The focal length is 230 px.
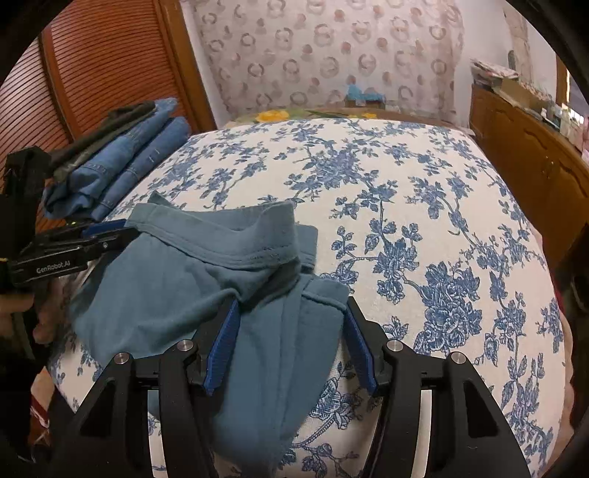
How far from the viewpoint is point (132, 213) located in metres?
0.192

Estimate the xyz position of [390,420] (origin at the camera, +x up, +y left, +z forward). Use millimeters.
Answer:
(-47, -27, 42)

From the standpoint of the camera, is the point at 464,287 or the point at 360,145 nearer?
the point at 464,287

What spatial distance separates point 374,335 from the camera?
8.3 cm

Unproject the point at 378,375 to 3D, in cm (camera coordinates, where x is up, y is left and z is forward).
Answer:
(-4.5, -3.1, 6.3)

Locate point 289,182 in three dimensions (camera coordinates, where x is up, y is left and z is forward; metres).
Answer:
(0.060, -0.002, 0.219)

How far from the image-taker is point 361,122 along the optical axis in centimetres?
30.1

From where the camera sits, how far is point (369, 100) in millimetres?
1414

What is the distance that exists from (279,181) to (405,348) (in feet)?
0.632

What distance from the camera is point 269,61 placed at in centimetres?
150.4

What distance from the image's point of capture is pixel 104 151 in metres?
0.245

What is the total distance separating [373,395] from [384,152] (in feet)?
0.815

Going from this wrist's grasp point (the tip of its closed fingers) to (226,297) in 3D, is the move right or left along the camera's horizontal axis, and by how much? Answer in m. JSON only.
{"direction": "left", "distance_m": 0.034}

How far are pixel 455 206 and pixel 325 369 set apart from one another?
0.572 ft

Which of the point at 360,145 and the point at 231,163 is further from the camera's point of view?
the point at 231,163

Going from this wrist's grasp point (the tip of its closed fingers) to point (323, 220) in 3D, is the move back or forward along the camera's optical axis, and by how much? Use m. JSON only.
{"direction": "forward", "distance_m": 0.049}

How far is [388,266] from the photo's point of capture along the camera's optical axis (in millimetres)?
139

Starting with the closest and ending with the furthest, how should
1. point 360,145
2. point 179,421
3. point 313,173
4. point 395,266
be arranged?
point 179,421
point 395,266
point 313,173
point 360,145

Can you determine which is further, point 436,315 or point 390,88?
point 390,88

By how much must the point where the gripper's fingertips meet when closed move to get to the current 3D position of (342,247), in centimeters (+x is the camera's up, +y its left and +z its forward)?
(3.4, -3.7, 2.7)

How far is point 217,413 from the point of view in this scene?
0.276 feet

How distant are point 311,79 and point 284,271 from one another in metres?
2.036

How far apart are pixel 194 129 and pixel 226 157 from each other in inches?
45.75

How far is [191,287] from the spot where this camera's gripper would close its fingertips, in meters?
0.063

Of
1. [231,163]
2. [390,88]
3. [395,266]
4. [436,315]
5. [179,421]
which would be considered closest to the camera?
[179,421]

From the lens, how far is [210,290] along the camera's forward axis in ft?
0.422
